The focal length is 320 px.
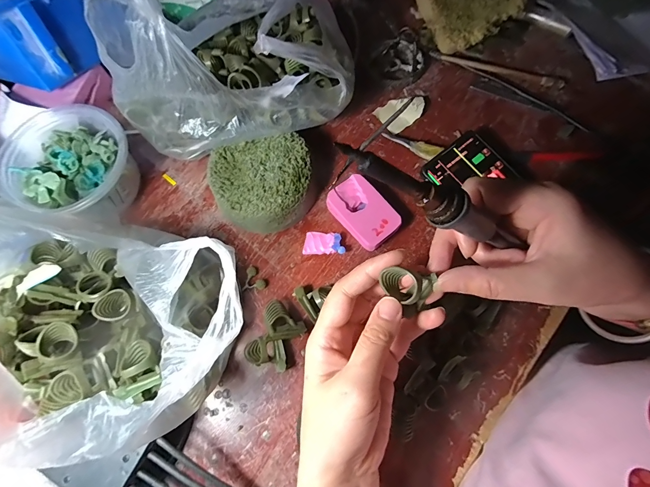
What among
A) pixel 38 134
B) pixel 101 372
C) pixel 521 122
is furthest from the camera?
pixel 521 122

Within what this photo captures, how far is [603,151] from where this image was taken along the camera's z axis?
1.127ft

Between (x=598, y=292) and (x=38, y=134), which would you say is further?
(x=38, y=134)

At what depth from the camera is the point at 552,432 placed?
8.23 inches

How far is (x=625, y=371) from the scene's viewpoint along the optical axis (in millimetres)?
204

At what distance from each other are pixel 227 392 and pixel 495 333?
0.252 metres

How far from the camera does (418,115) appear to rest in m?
0.365

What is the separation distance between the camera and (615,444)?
0.181 meters

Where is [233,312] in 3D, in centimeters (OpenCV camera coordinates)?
(-5.3, 4.0, 18.5)

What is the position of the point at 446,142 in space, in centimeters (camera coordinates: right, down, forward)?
(13.5, -11.3, 35.7)

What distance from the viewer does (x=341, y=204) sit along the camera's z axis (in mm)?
319

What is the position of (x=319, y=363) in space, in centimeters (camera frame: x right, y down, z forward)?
(-0.4, 7.8, 20.7)

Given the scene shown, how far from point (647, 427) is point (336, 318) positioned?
0.582 feet

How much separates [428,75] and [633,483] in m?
0.399

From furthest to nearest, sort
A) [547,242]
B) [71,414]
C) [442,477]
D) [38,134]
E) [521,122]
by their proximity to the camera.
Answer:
[521,122], [38,134], [442,477], [547,242], [71,414]

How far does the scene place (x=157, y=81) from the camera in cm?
22.7

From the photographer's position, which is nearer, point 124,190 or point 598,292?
point 598,292

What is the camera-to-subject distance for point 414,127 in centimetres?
36.7

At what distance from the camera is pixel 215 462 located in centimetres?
27.3

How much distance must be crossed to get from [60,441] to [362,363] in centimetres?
16.3

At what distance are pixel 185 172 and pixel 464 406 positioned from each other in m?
0.365

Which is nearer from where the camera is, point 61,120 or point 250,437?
point 250,437

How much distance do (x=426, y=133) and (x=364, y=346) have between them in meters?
0.268
